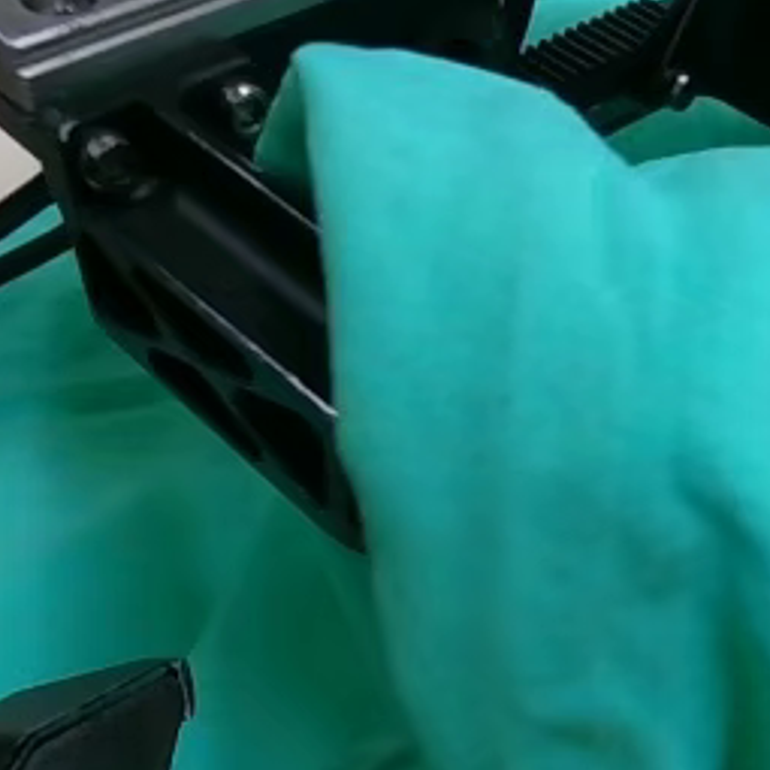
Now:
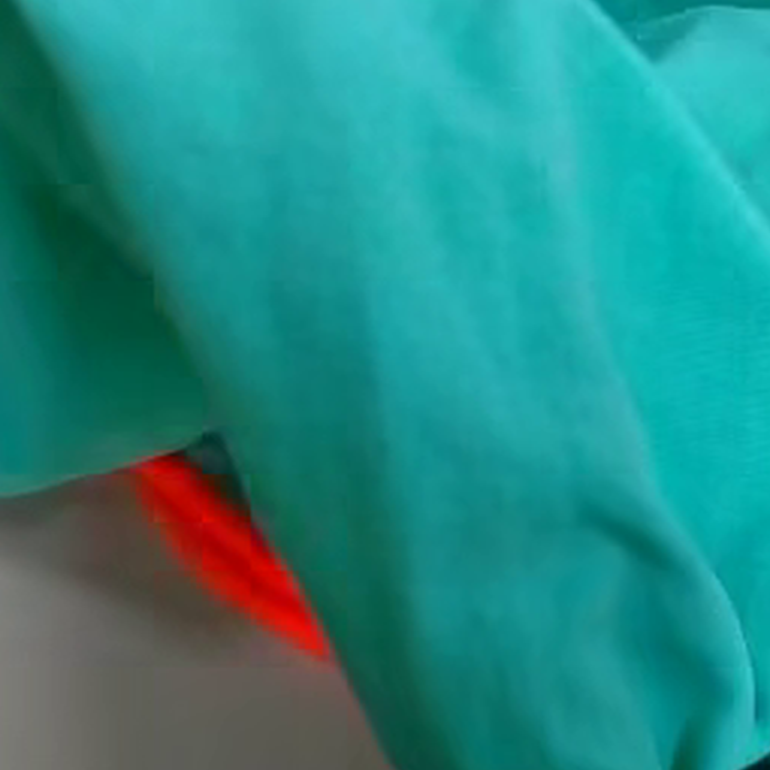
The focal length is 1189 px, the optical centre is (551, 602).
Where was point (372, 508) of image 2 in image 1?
moved
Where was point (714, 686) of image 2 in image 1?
moved
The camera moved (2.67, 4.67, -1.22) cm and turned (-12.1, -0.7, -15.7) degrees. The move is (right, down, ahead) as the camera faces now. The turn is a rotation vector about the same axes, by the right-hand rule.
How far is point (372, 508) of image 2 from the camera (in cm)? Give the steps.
Same point in image 1: it moved, so can't triangulate
Depth ≈ 6.3 cm
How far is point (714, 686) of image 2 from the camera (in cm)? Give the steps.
Same point in image 1: it moved, so can't triangulate
Depth ≈ 6.5 cm
